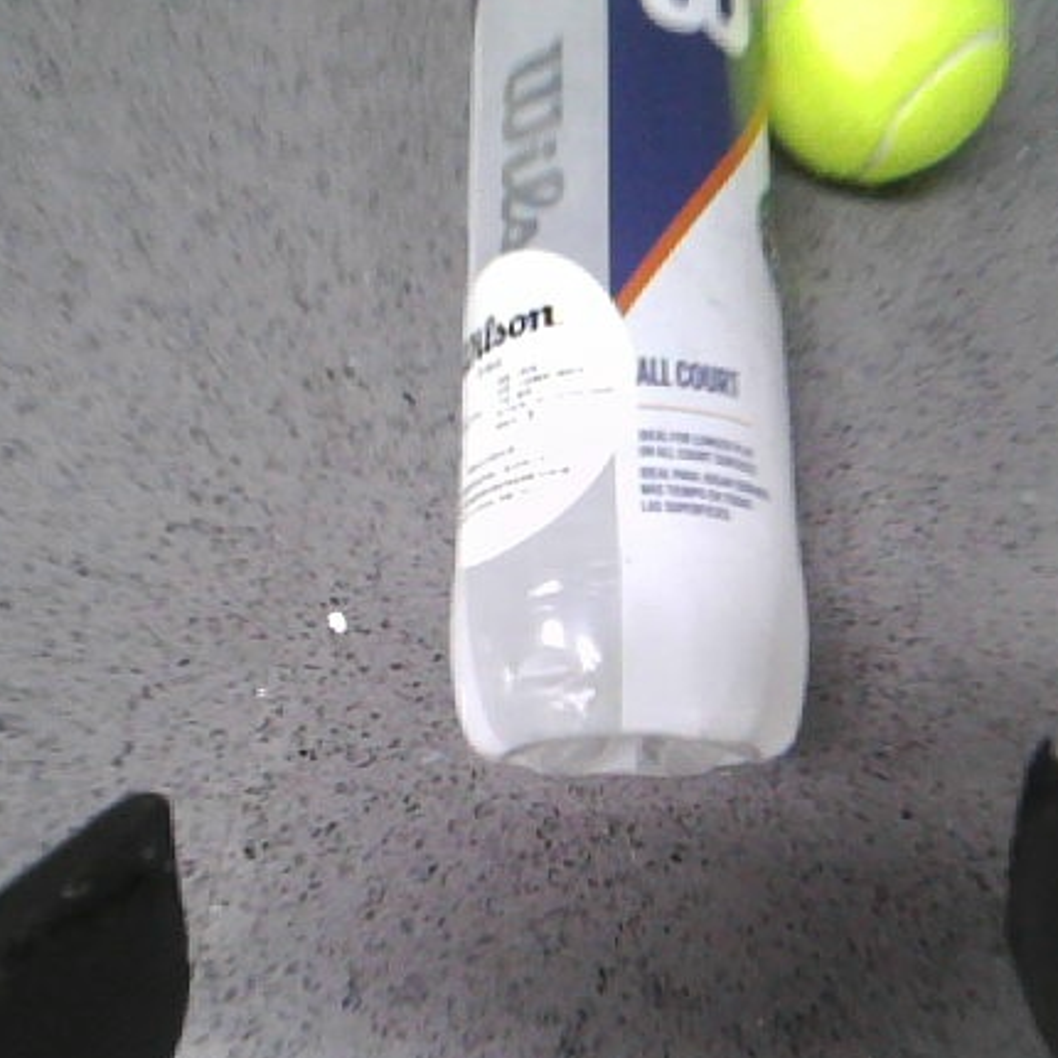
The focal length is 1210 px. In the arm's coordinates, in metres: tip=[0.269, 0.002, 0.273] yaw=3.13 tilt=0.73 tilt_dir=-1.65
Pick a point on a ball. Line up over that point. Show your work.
Ball: at (886, 70)
Going straight down, the gripper lands at: (558, 943)
Offset right in the picture ~ 0.081 m
Offset up in the picture ~ 0.199 m
Picture right, in the arm's axes = (cos(yaw), sin(yaw)) = (cos(3.13), sin(3.13)) = (-1.000, 0.012)
Picture up, in the arm's axes = (-sin(yaw), cos(yaw)) = (-0.012, -1.000)
Move = offset right * picture right + offset up * picture up = 0.081 * (-1.000, 0.012) + 0.199 * (-0.012, -1.000) = (-0.083, -0.198) m
Goal = tip + move = (0.269, 0.002) + (-0.083, -0.198) = (0.186, -0.196) m
Length of the move = sqrt((-0.083)**2 + (-0.198)**2) = 0.215 m
Lined up before the move (within 0.02 m)? 0.215 >= 0.02, so no
